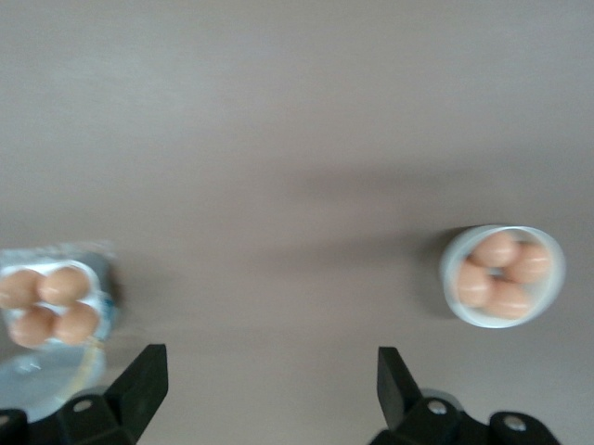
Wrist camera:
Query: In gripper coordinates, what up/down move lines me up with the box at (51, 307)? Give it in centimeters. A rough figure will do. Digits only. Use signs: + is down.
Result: 6
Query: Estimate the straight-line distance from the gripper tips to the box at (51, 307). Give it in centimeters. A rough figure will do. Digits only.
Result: 35
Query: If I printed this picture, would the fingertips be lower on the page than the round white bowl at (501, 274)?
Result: yes
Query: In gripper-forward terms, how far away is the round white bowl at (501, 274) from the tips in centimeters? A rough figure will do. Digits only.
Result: 23
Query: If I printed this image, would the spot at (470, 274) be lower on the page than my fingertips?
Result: no
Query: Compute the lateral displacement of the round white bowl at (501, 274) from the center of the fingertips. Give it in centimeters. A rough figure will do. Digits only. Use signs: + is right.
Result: 24
